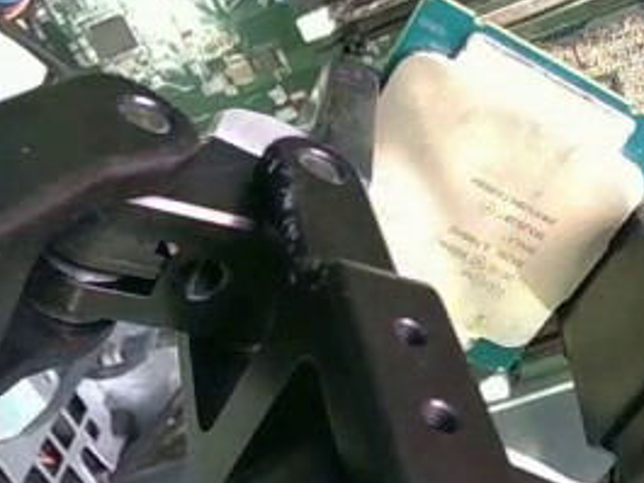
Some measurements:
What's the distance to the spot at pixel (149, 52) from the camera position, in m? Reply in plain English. As far as I can tell, the spot at pixel (149, 52) is 0.292 m from the camera.
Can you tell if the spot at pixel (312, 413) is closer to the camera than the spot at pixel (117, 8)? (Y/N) Y
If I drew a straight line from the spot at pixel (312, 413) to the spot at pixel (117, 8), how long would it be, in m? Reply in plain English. The spot at pixel (117, 8) lies at a distance from the spot at pixel (312, 413) of about 0.222 m.
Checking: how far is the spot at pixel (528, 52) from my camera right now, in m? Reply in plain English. Measured from the camera, the spot at pixel (528, 52) is 0.134 m away.
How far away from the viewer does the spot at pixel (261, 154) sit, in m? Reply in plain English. In camera coordinates, the spot at pixel (261, 154) has a depth of 0.118 m.
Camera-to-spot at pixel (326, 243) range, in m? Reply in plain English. From where the picture was taken, the spot at pixel (326, 243) is about 0.098 m away.
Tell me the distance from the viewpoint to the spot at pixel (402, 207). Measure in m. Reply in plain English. The spot at pixel (402, 207) appears at a camera distance of 0.145 m.
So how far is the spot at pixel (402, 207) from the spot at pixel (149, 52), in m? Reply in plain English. The distance separating the spot at pixel (402, 207) and the spot at pixel (149, 52) is roughly 0.168 m.
